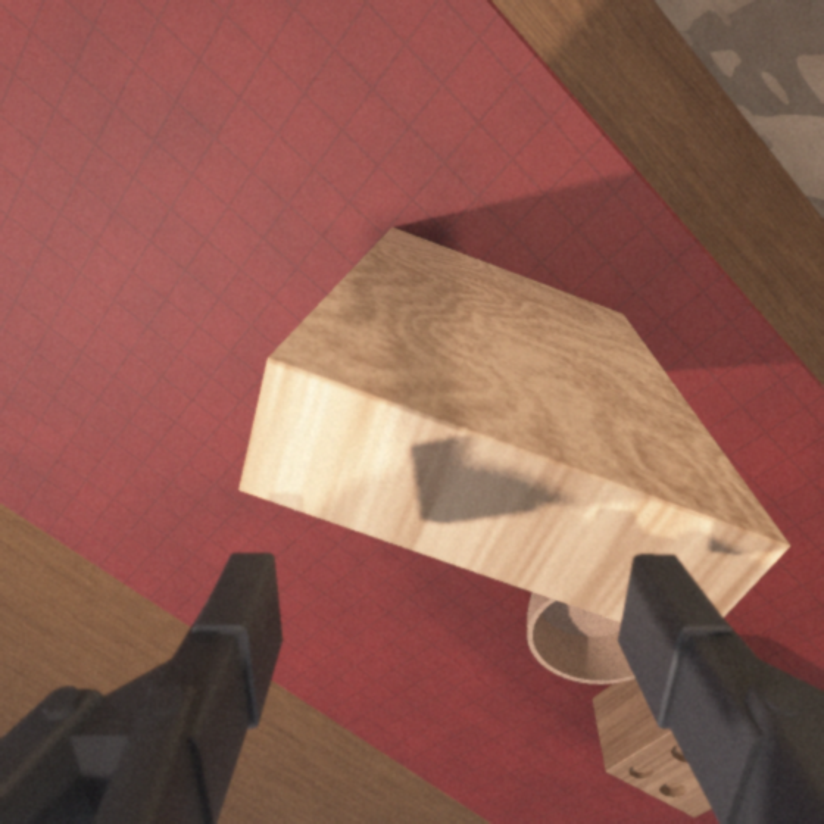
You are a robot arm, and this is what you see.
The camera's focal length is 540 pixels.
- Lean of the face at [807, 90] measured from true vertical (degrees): 0 degrees
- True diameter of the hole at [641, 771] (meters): 0.018 m
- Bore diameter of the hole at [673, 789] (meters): 0.020 m
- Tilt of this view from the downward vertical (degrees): 29 degrees
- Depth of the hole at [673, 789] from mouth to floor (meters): 0.007 m
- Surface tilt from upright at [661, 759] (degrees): 89 degrees
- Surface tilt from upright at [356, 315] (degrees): 0 degrees
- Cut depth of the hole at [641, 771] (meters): 0.004 m
